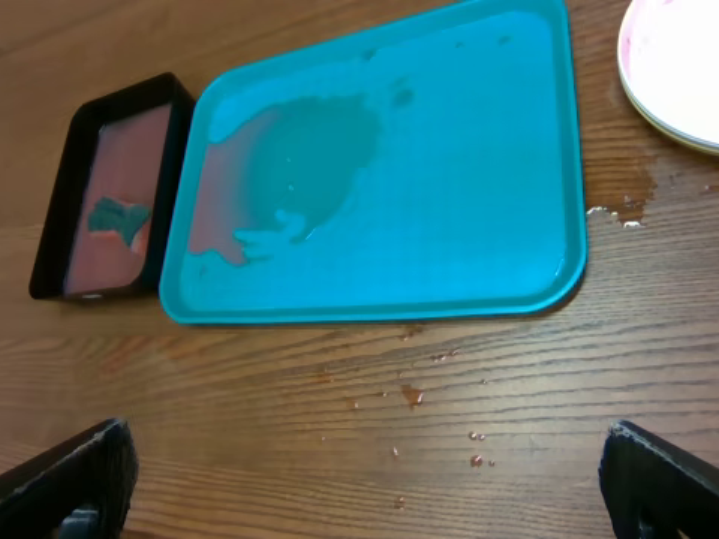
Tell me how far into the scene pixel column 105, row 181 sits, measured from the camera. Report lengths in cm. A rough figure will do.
That's 63 cm.
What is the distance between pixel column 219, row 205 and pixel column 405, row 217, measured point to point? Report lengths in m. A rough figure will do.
The distance is about 0.22 m.
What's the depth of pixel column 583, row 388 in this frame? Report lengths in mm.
325 mm.
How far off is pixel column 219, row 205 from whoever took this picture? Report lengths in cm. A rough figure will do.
The camera is 53 cm from pixel column 219, row 205.
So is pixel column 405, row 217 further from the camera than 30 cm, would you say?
Yes
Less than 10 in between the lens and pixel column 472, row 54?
No
